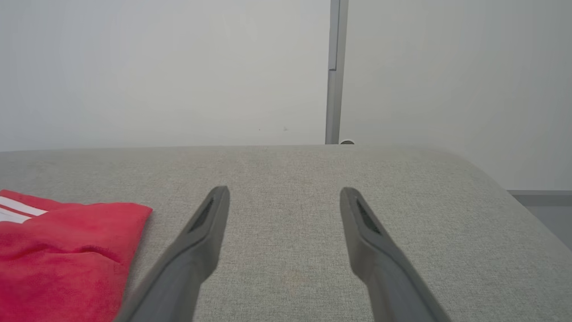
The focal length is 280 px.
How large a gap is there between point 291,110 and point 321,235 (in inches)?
16.07

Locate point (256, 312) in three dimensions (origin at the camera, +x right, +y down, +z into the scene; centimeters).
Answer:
(-2.3, 11.7, 22.3)

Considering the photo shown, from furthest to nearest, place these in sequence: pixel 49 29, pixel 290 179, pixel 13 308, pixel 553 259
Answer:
pixel 49 29, pixel 290 179, pixel 553 259, pixel 13 308

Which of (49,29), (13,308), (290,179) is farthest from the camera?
(49,29)

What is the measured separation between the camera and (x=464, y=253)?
0.872ft

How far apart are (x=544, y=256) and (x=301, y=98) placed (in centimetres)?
48.2

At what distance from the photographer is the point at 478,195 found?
34.7cm

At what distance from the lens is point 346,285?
240 mm

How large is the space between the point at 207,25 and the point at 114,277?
1.636 ft

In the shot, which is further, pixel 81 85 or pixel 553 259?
pixel 81 85

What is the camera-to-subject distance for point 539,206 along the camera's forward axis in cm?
78.8

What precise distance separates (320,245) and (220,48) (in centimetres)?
47.5

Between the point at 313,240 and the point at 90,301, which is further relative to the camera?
the point at 313,240

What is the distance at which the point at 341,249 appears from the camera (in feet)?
0.886

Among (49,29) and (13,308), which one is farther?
(49,29)

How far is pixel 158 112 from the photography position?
2.135 feet

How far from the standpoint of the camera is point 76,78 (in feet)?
2.002

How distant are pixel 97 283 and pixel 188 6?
51.9 cm

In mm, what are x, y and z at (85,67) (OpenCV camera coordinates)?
(-447, -208, 599)

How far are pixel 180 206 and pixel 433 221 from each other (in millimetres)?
280

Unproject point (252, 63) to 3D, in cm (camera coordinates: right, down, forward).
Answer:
(-7.1, -21.0, 59.6)

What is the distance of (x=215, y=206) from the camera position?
3.75 inches

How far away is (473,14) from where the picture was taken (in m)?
0.560
